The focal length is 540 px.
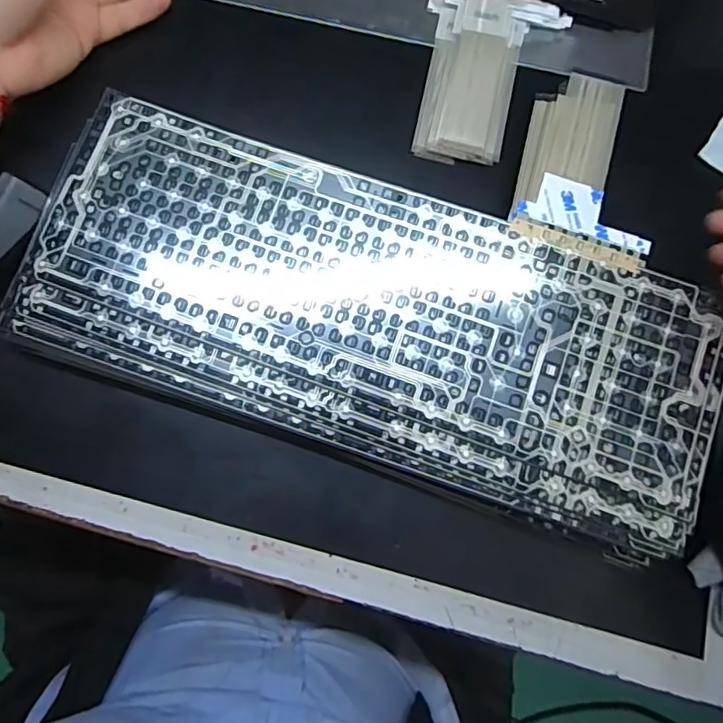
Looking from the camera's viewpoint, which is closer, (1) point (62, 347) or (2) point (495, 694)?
(1) point (62, 347)

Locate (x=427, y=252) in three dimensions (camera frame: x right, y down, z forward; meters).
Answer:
(0.035, -0.062, 0.299)

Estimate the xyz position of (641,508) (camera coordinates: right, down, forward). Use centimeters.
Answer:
(14.0, 7.2, 29.5)

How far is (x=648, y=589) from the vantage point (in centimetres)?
33.0

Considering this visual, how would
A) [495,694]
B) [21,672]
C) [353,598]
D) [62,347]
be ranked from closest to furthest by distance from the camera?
[62,347]
[353,598]
[21,672]
[495,694]

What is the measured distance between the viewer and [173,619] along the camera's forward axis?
43.7 centimetres

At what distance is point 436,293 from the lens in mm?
298

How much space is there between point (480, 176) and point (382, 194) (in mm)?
81

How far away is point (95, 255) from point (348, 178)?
0.149 m

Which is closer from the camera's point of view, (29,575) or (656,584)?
(656,584)

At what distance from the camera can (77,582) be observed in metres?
0.510

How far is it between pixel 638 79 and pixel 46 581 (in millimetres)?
648

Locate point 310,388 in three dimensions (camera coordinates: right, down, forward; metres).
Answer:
(-0.029, 0.013, 0.293)

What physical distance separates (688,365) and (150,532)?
0.305m

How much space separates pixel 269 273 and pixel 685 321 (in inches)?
8.86

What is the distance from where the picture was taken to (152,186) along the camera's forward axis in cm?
29.4

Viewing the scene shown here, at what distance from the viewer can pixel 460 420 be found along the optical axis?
11.57 inches

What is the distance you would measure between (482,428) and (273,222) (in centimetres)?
16.0

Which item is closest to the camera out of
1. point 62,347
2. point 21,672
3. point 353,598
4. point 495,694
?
point 62,347

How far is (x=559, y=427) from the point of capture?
29.6cm

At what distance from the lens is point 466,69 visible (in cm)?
33.8

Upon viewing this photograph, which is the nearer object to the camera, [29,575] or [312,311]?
[312,311]

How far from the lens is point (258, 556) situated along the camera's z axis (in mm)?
308
